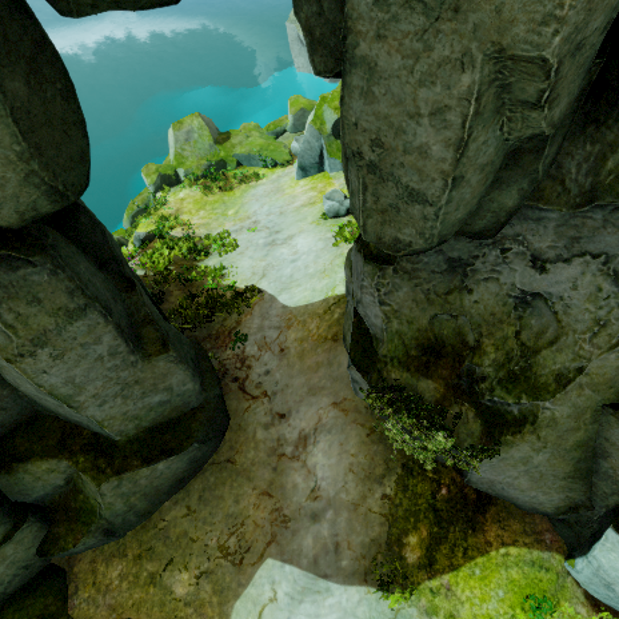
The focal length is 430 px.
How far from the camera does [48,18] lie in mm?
78624

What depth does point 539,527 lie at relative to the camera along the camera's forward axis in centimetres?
777

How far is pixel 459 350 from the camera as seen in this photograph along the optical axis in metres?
7.00

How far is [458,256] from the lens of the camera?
20.4ft

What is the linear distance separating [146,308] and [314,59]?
6342 mm

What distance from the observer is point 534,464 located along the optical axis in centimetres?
692

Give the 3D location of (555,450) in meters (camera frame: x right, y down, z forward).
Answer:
(3.95, 2.25, 6.65)

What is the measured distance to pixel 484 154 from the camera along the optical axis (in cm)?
388

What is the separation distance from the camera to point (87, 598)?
9.87 meters

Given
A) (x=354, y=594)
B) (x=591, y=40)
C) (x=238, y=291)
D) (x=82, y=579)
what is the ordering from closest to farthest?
(x=591, y=40)
(x=354, y=594)
(x=82, y=579)
(x=238, y=291)

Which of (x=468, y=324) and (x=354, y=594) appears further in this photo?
(x=354, y=594)

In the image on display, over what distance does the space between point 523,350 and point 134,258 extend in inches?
554

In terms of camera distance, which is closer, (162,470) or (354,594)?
(354,594)

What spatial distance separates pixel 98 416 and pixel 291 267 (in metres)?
7.01

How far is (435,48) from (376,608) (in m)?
10.4

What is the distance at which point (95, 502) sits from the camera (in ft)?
32.3

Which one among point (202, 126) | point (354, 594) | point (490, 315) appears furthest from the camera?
point (202, 126)

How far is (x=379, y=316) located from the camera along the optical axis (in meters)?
7.05

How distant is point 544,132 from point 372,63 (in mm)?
1715

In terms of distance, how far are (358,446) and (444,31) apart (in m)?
7.77

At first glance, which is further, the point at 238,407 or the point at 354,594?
the point at 238,407

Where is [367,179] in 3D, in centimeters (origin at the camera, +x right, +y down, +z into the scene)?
(66, -146, 473)

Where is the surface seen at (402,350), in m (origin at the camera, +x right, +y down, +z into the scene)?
(1.58, 0.68, 7.12)
